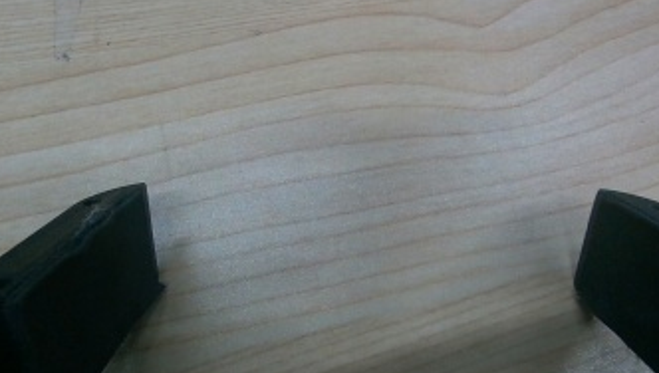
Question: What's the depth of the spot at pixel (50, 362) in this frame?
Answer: Approximately 5.7 cm

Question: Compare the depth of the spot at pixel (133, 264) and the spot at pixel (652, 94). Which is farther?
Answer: The spot at pixel (652, 94)

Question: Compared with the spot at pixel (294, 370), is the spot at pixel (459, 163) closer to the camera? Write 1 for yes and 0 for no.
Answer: 0

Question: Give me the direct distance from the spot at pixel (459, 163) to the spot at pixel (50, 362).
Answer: Approximately 9.1 cm

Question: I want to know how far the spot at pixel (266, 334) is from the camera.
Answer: Approximately 9.0 cm

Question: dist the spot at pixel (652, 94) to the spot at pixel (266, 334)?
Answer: Approximately 11.9 cm

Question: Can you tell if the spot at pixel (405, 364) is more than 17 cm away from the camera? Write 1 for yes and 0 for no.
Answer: 0

